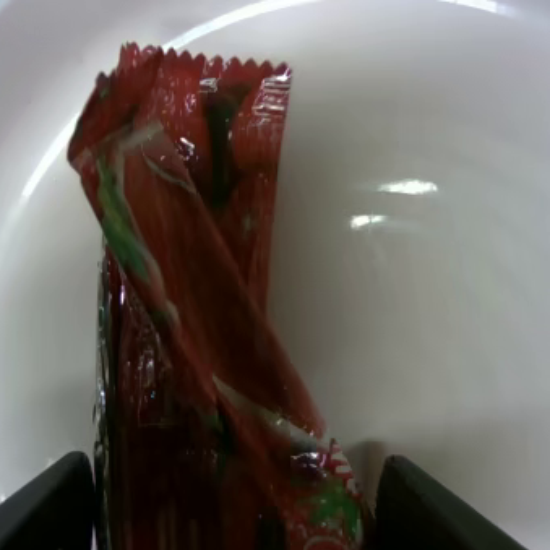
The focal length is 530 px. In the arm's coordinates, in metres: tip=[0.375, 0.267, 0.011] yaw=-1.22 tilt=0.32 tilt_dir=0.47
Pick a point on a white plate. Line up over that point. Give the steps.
White plate: pixel (515, 297)
Where the gripper would land: (232, 483)
Gap right in the picture ≈ 0.053 m
Gap up in the picture ≈ 0.033 m
Picture right, in the arm's axes = (cos(yaw), sin(yaw)) = (cos(-1.22), sin(-1.22)) = (0.344, -0.939)
Picture up, in the arm's axes = (-sin(yaw), cos(yaw)) = (0.939, 0.344)
Move = gap right × picture right + gap up × picture up = 0.053 × (0.344, -0.939) + 0.033 × (0.939, 0.344) = (0.049, -0.038) m
New position = tip + move = (0.375, 0.267) + (0.049, -0.038) = (0.424, 0.229) m
Length of the move = √(0.049² + (-0.038)²) = 0.062 m
Already lined up (within 0.02 m)? 0.062 ≥ 0.02, so no
